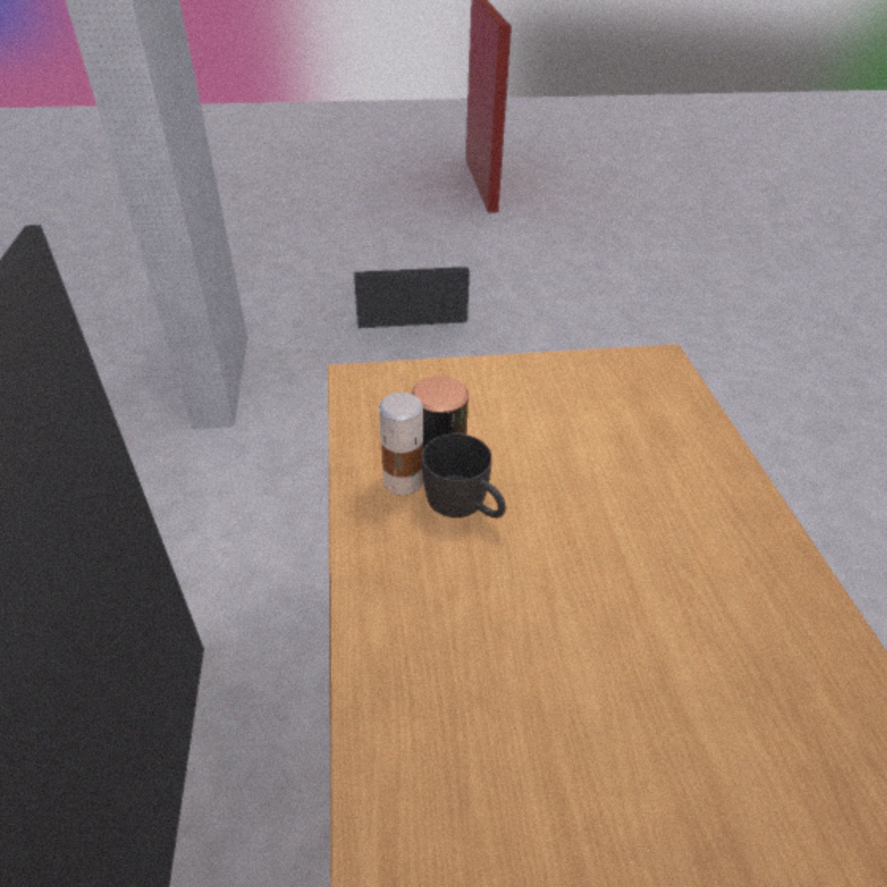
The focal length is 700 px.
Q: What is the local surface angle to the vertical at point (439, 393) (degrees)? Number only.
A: 90
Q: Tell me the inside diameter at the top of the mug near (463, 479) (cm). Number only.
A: 8.4
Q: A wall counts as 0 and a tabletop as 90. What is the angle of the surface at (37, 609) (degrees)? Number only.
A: 0
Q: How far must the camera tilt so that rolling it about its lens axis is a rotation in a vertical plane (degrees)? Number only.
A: 42
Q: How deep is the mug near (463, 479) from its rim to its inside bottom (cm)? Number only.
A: 6.8
